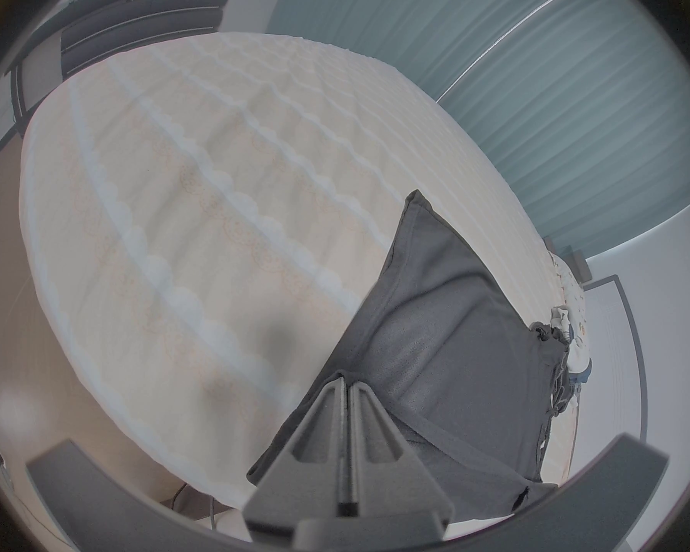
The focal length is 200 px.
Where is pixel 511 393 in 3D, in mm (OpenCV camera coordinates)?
(249, 173, 214)

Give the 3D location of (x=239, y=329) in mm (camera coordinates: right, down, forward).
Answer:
(-62, 31, 106)

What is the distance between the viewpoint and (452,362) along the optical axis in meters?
0.173

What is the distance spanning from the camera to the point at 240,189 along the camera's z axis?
5.41 inches

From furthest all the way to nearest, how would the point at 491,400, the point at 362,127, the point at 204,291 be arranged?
the point at 362,127
the point at 491,400
the point at 204,291

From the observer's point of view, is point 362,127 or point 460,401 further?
point 362,127

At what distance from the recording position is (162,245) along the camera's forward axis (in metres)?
0.097

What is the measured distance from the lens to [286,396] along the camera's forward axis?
10.4 cm

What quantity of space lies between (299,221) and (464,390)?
8.99 inches

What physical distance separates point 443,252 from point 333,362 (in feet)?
0.586

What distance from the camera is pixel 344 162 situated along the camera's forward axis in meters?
0.207

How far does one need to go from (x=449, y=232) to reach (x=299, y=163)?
0.655 ft

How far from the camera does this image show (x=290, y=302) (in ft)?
0.415

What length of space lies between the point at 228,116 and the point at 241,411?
0.834 feet

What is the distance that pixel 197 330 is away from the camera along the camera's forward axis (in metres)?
0.095

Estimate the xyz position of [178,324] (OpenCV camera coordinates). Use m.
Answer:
(-0.094, 0.027, 0.090)

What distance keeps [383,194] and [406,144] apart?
0.621 ft

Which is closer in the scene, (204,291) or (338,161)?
(204,291)

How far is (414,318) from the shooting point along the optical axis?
0.165 meters

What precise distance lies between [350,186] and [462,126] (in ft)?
4.935

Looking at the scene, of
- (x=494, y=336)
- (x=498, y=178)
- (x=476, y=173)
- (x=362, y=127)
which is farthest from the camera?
(x=498, y=178)

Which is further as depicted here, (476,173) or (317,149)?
(476,173)

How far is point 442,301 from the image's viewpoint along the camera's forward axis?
19.0 cm
